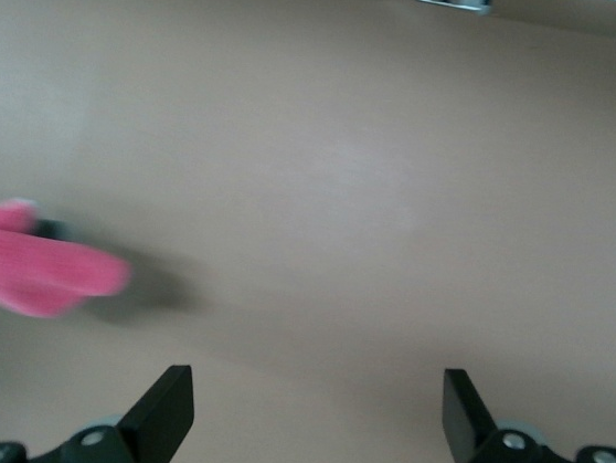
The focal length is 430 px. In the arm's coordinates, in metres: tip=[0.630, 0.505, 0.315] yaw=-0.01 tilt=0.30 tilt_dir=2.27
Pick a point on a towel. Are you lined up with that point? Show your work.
Towel: pixel (50, 270)
Where the gripper would land: (394, 305)
Offset right in the image: about -0.332 m
Offset up in the image: about 0.043 m
Image right, in the arm's axes = (cos(yaw), sin(yaw)) = (cos(-0.01), sin(-0.01)) = (1.000, -0.010)
Image up, in the arm's axes = (-sin(yaw), cos(yaw)) = (0.010, 1.000)
Move = offset right * image right + offset up * image up = -0.332 * (1.000, -0.010) + 0.043 * (0.010, 1.000) = (-0.332, 0.046) m
New position = tip + move = (0.630, 0.505) + (-0.332, 0.046) = (0.298, 0.551) m
Length of the move = sqrt((-0.332)^2 + 0.046^2) = 0.335 m
Lined up (within 0.02 m)? 0.335 >= 0.02, so no
